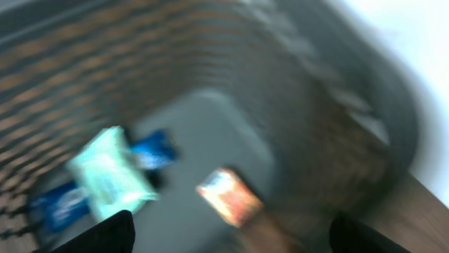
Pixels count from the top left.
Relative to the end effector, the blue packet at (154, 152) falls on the left.
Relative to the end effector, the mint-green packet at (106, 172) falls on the left.
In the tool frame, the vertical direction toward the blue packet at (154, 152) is down.
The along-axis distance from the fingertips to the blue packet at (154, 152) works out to 10.1 in.
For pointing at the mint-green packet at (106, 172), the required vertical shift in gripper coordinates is down.
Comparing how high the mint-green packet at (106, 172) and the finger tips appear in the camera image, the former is higher.
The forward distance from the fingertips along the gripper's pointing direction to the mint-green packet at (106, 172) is 8.6 in.
